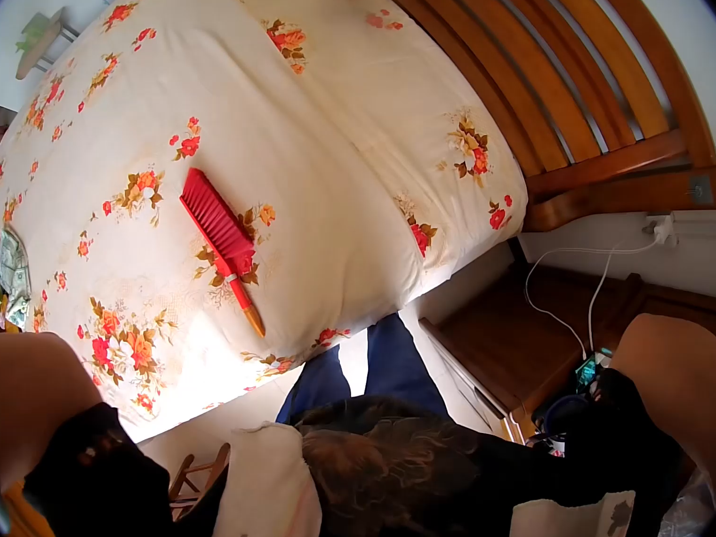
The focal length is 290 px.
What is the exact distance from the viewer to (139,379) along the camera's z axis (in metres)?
0.67

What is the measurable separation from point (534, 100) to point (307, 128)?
1.870ft

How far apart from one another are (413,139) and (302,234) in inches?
14.97

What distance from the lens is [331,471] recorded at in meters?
0.20

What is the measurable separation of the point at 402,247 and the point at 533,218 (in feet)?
1.56

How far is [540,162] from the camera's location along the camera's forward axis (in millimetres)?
613

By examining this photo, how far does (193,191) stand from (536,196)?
95.8 centimetres

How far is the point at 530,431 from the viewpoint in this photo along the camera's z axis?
0.54 meters

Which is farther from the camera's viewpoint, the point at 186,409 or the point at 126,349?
the point at 186,409

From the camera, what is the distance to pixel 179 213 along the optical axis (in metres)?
0.66

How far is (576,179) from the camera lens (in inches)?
21.51

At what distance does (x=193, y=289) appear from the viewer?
26.68 inches

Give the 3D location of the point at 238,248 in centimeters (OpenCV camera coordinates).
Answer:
(-28.5, -4.6, 64.8)

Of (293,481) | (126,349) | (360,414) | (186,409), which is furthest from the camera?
(186,409)

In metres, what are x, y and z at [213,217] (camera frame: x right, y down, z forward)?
(-0.348, -0.122, 0.629)

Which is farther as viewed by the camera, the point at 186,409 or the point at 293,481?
the point at 186,409

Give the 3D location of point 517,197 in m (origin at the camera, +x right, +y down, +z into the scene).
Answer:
(0.466, -0.204, 0.731)

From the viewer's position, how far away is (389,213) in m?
0.69

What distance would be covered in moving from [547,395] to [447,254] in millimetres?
458

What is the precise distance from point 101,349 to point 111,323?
13.7 cm

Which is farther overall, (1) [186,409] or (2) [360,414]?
(1) [186,409]

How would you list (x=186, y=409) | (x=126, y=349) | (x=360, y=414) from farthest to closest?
(x=186, y=409)
(x=126, y=349)
(x=360, y=414)

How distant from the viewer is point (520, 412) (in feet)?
1.75
